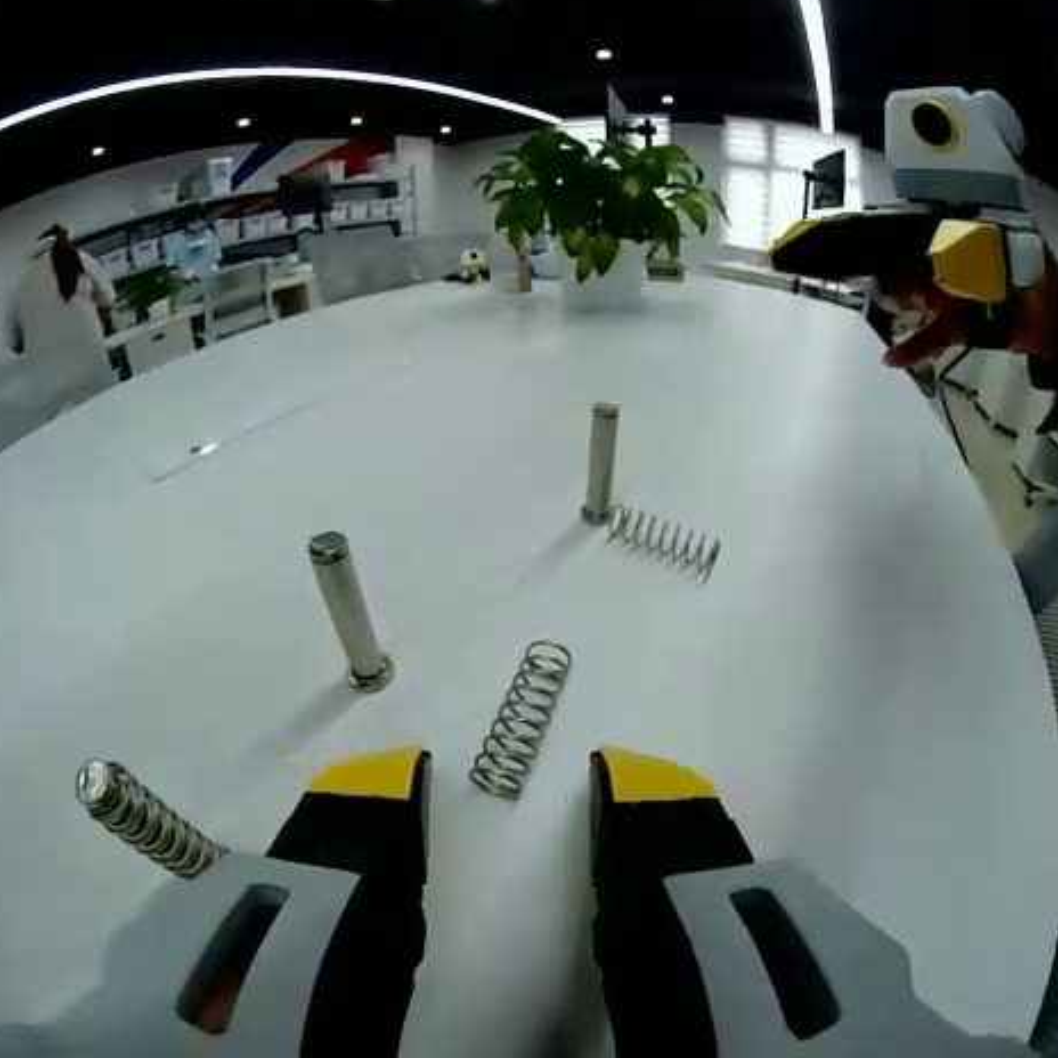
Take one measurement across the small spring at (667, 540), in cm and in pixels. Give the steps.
Physical size ≈ 5.4 cm
Edges: (612, 517), (715, 561)
Size in the image = √((715 - 612)² + (561 - 517)²) = 112 px
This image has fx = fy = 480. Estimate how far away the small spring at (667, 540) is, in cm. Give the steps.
Depth = focal length × physical size / size in the image = 480 × 5.4 / 112 = 23.1 cm
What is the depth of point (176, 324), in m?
1.95
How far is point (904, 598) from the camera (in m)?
0.18
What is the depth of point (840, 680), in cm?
14.6
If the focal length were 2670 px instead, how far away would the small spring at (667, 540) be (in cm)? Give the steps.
Depth = focal length × physical size / size in the image = 2670 × 5.4 / 112 = 128.7 cm
